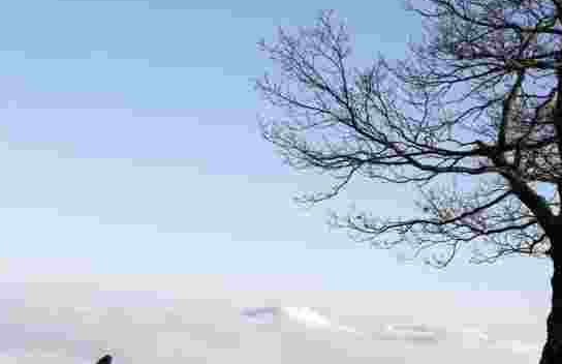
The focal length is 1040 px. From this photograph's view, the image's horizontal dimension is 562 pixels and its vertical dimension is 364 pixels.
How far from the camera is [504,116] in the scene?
830 inches

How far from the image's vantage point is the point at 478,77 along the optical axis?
68.9ft

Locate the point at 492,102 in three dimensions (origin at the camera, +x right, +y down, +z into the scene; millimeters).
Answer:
(4348, -1625, 21136)

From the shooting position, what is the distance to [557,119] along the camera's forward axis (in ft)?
68.9

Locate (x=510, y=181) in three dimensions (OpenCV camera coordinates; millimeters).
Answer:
(4704, -10, 21067)

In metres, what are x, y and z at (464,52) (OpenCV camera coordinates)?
(3.69, -2.61, 20.67)

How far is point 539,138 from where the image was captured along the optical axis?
2187 cm

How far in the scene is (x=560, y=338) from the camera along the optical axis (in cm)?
2045

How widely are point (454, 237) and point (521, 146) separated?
7.53ft

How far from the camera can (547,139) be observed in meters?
20.9

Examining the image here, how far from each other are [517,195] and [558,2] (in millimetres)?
4039

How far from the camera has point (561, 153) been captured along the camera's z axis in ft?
68.7

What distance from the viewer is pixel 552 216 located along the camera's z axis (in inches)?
824

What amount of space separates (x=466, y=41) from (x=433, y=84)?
1.08m

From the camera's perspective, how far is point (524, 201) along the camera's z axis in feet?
68.9
